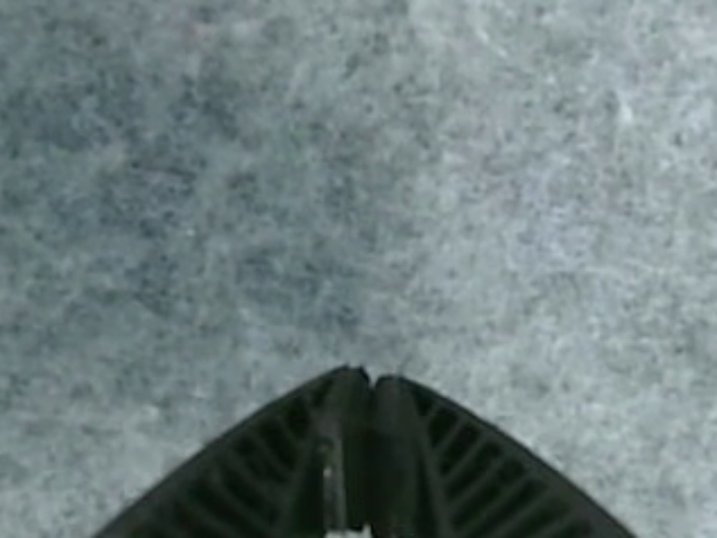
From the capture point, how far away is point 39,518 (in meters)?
0.154

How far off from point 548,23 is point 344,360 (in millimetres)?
54

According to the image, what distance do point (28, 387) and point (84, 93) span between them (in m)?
0.042

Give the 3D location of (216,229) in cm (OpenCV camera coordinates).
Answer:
(-1.9, -0.6, 14.4)

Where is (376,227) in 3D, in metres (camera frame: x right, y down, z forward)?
(0.002, -0.006, 0.140)

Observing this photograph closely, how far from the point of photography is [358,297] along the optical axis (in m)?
0.142

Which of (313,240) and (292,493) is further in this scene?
(313,240)

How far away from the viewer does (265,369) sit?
0.146 meters

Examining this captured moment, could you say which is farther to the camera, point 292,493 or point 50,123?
point 50,123

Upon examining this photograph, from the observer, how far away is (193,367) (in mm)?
147

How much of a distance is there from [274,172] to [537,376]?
0.150 feet

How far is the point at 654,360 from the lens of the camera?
13.6 centimetres

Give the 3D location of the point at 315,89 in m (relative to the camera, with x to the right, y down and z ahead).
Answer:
(-0.006, -0.024, 0.140)

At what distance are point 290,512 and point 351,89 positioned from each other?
0.061 m

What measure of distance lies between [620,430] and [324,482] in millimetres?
47

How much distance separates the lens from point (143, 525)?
9.8 centimetres

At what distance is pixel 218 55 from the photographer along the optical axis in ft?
0.463

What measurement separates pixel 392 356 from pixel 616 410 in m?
0.032

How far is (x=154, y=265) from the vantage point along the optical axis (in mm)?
146

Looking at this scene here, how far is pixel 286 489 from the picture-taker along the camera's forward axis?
0.105 metres
